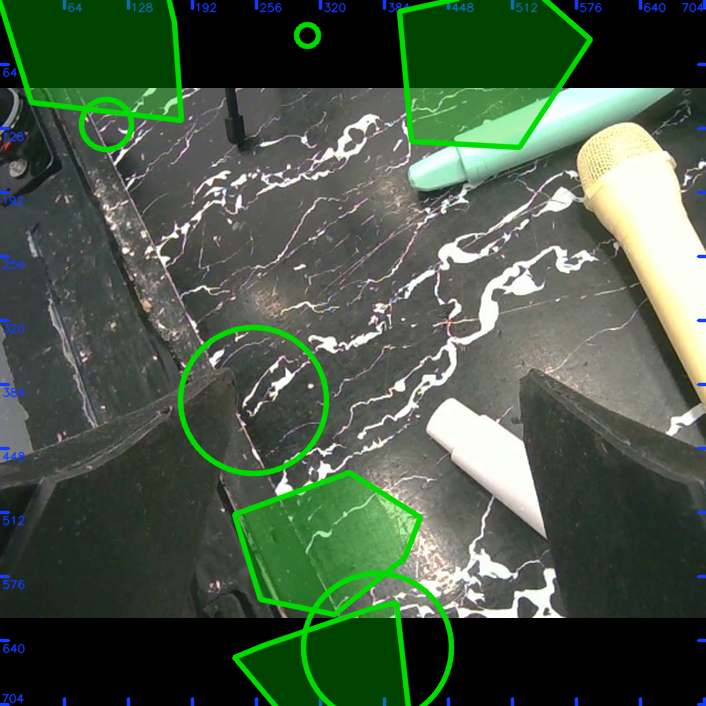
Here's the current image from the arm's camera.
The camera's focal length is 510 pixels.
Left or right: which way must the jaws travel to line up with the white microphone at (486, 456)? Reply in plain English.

Right!

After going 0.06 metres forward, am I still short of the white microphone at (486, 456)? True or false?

false

